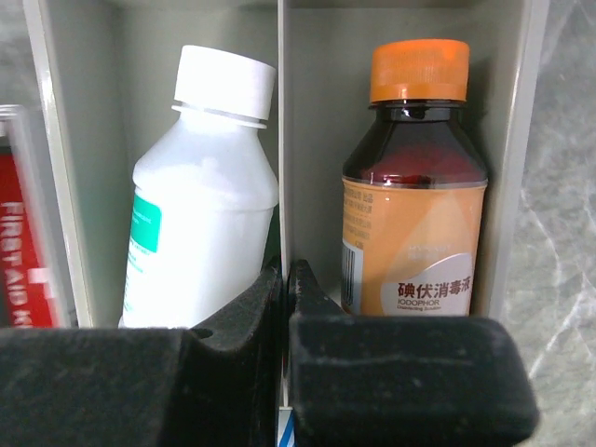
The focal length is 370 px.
Operator: Work out how far the divided tray located at column 512, row 140 is from the camera's viewpoint. Answer in cm.
Robot: 11.9 centimetres
Operator: Pick the nearer of the white bottle located at column 200, row 223 and pixel column 560, row 137.
Robot: the white bottle located at column 200, row 223
Operator: Is pixel column 339, row 66 or the orange-capped brown bottle located at column 415, row 206 the nearer one?
Robot: the orange-capped brown bottle located at column 415, row 206
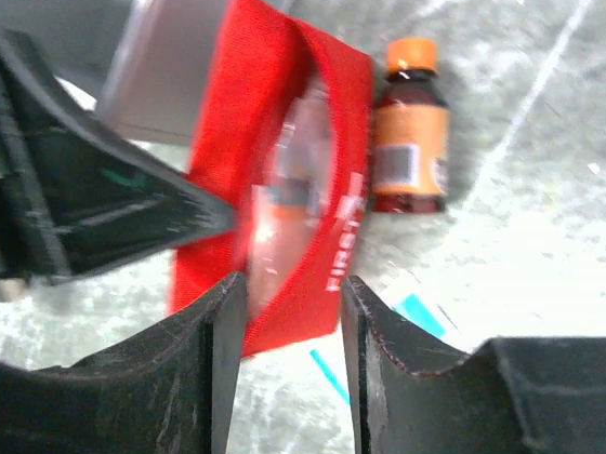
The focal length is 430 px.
Operator: Work out how far the brown bottle located at column 409, row 152 is from the camera's viewpoint. Answer in cm.
Robot: 23.4 centimetres
Operator: Pick the nearer of pixel column 379, row 128 and pixel column 307, row 356.
Robot: pixel column 379, row 128
Operator: Is pixel column 68, row 8 or pixel column 155, row 444 the nearer one?
Robot: pixel column 155, row 444
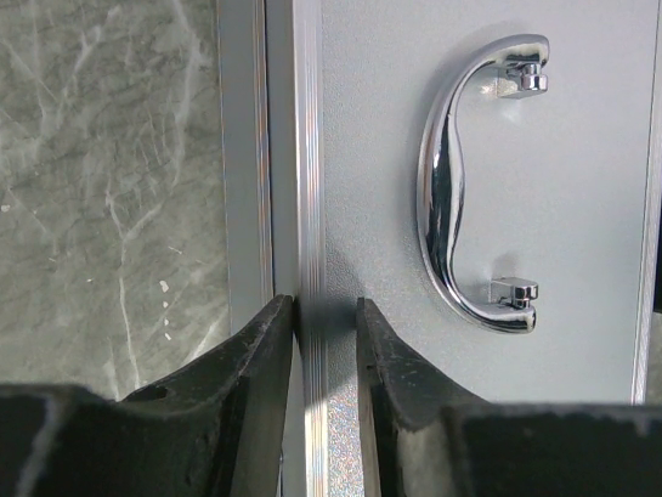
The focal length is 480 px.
Operator: Work out how far the handle located at column 456, row 187 is from the camera's viewpoint. Answer in cm.
Robot: 14.8 centimetres
Operator: Pick the nearer of pixel column 496, row 12 and pixel column 184, row 69.
Robot: pixel column 496, row 12
Operator: Is pixel column 443, row 156 or pixel column 422, row 496 the nearer one?
Robot: pixel column 422, row 496
